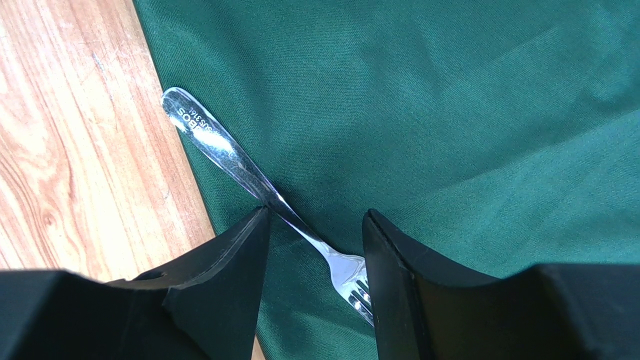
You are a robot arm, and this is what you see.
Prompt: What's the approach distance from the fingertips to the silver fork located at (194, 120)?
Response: 2.4 cm

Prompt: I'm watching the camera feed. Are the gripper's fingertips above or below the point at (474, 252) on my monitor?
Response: above

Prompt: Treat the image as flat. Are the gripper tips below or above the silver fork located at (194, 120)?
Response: below

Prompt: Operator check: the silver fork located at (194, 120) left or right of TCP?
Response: left

